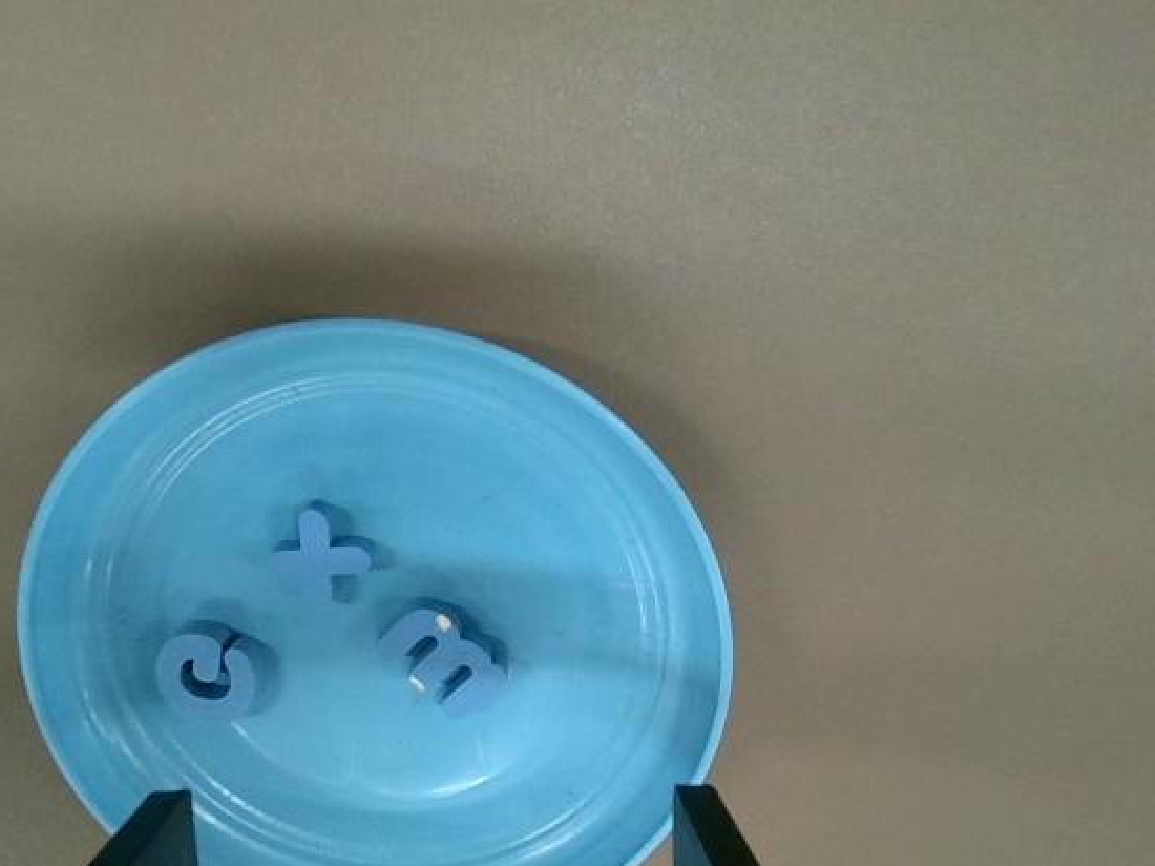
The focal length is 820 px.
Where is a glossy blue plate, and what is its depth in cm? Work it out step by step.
Location: (654, 534)
Opposite edges: (99, 418), (653, 849)
Size in pixels = √((653 − 99)² + (849 − 418)²) = 702 px
Actual size ≈ 19.3 cm
Distance = focal length × actual size ÷ size in pixels = 820 × 19.3 ÷ 702 = 22.5 cm
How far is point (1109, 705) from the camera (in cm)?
24.7
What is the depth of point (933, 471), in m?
0.226
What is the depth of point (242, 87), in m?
0.199
